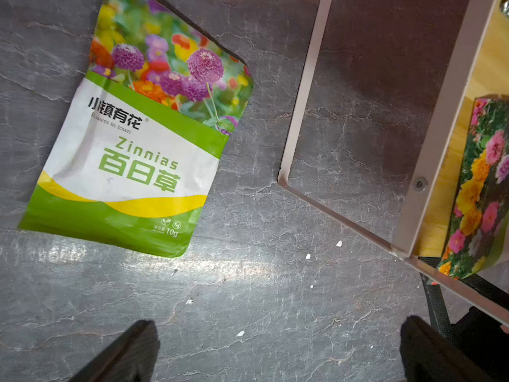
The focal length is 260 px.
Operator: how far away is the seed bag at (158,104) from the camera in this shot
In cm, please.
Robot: Looks like 19.8 cm.
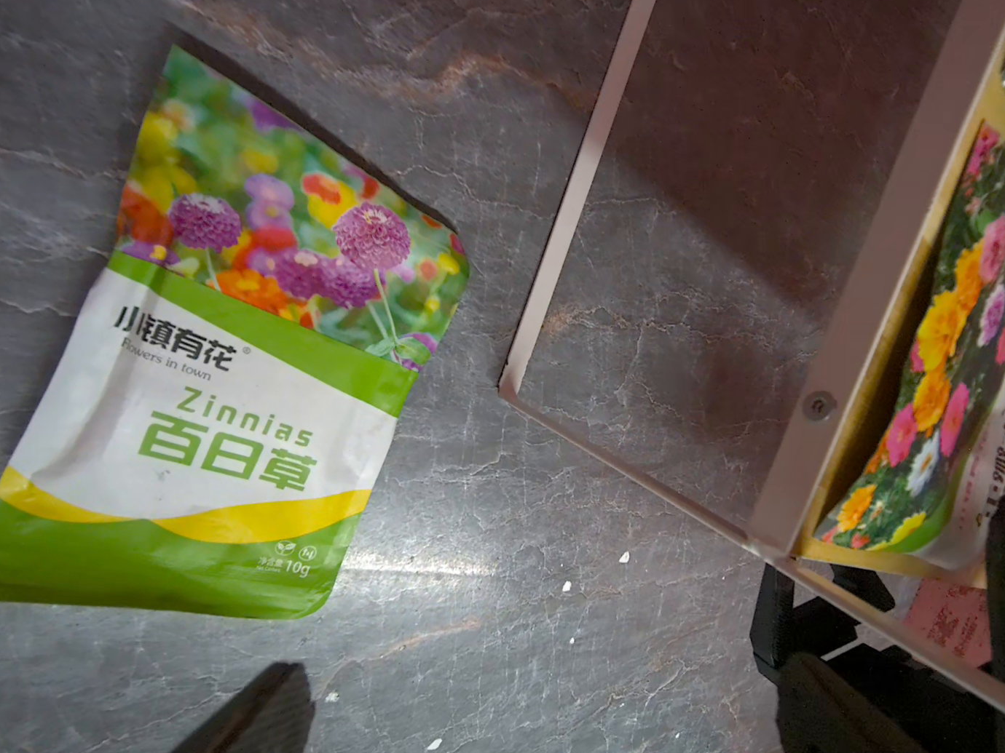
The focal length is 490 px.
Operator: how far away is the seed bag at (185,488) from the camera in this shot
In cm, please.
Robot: Looks like 18.6 cm.
